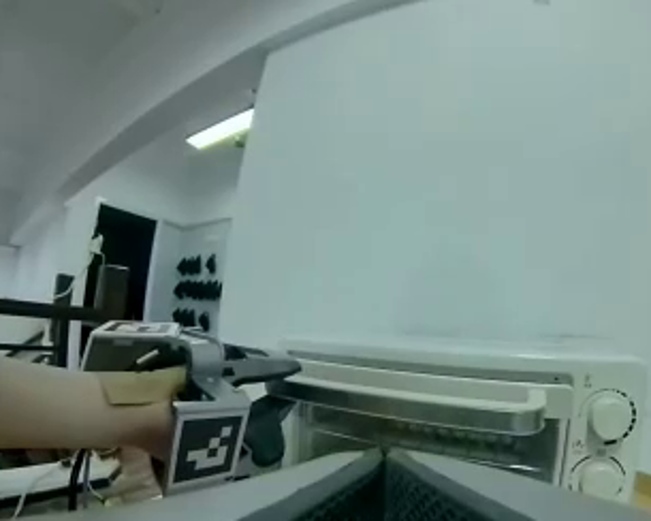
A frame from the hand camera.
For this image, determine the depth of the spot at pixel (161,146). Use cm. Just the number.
412
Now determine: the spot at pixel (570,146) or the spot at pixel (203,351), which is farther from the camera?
spot at pixel (570,146)
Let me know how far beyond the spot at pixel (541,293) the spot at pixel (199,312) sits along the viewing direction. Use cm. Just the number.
351
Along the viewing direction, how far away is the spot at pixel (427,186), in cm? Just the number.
73
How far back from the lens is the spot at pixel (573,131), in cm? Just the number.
56
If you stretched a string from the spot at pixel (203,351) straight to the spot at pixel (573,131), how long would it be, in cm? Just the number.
79
